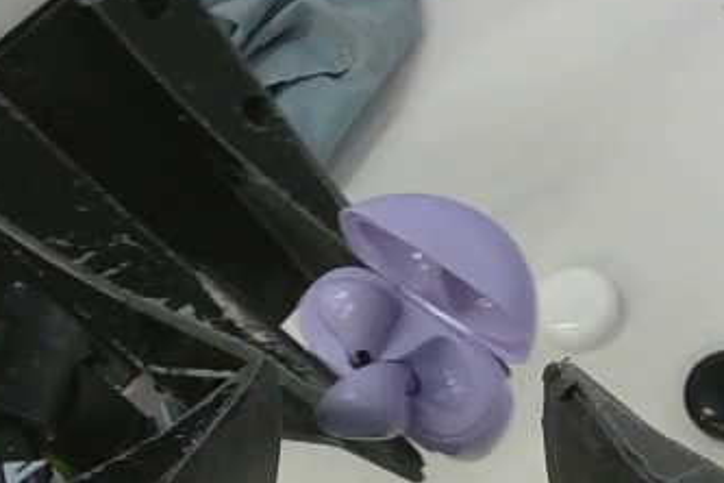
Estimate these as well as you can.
Question: Please say whether the case lid is too wide for gripper fingers that open to 3.4 cm.
Answer: No.

Question: For reaching the case lid, does the lavender charging case at 418,329 go up or down in the picture?
Answer: Up.

